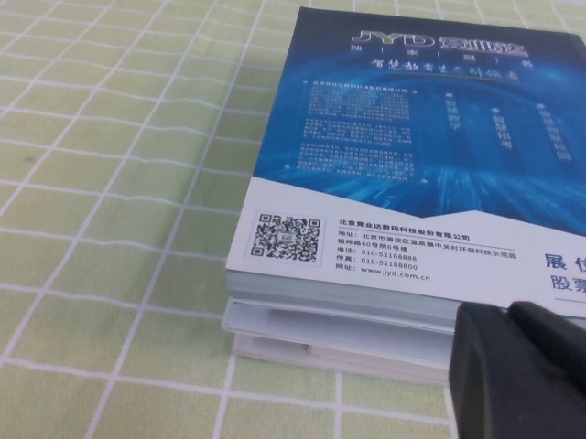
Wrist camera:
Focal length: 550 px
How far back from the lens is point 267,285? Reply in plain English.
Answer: Point 267,285 appears at a camera distance of 22.0 centimeters.
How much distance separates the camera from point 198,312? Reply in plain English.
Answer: From the viewpoint of this photo, point 198,312 is 26.8 centimeters away.
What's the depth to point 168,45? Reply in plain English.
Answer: The range from the camera to point 168,45 is 49.0 centimeters.
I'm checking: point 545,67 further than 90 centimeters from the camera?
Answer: nope
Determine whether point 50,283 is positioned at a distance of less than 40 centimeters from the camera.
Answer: yep
